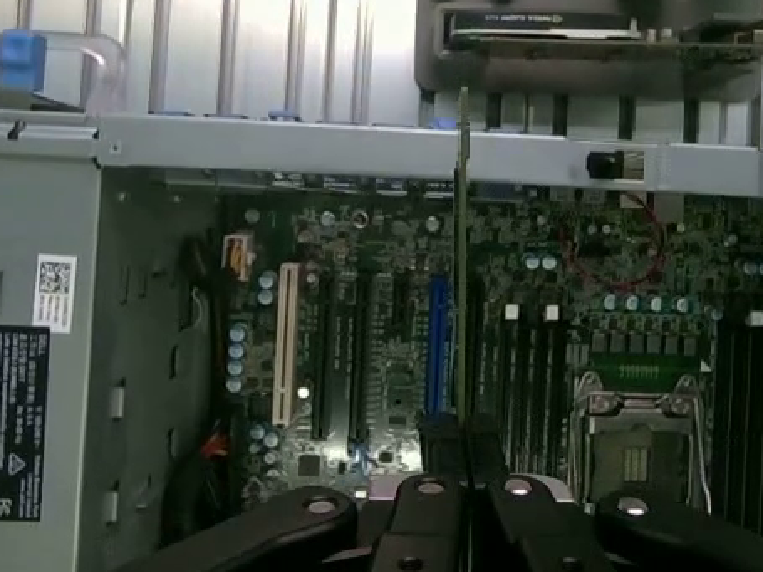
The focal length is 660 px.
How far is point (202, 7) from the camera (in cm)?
38.7
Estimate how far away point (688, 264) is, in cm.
37.5
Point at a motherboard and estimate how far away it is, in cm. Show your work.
Position in the image: (602, 291)
Edge pixels: (226, 347), (712, 343)
Span in the image = √((712 - 226)² + (347 - 343)²) = 486 px
Real span ≈ 27.1 cm
Distance = focal length × real span / span in the image = 660 × 27.1 / 486 = 36.8 cm
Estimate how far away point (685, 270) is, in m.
0.37
